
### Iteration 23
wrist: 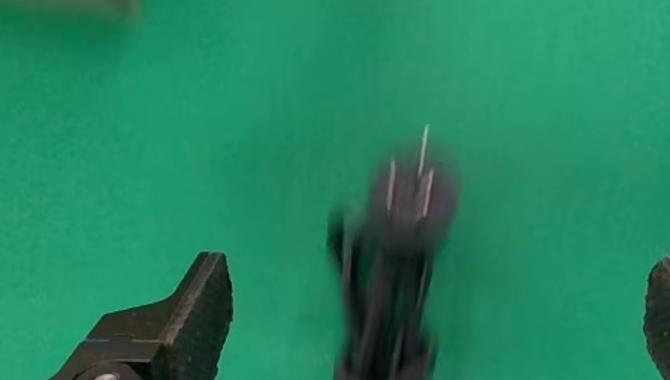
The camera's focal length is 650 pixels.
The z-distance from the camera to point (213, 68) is 28.5 centimetres.

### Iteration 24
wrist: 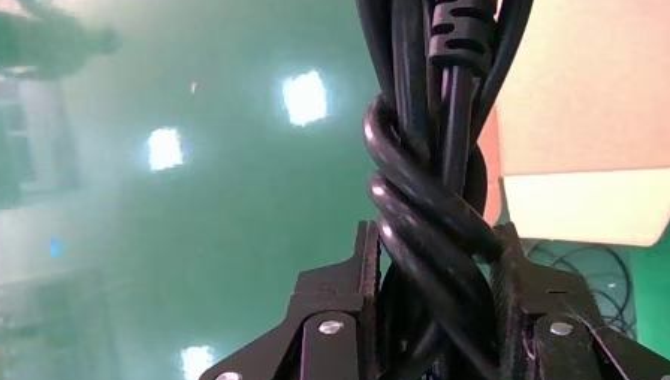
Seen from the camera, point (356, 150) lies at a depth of 59.7 centimetres.
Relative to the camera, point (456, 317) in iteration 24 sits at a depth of 13.9 centimetres.
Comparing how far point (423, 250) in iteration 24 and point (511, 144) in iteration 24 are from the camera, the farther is point (511, 144) in iteration 24.
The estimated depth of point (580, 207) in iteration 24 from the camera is 42.9 centimetres.
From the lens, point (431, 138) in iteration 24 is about 14.6 centimetres away.
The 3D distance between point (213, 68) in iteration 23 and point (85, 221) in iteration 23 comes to 8.4 centimetres.
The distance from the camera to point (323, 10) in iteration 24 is 61.4 centimetres.
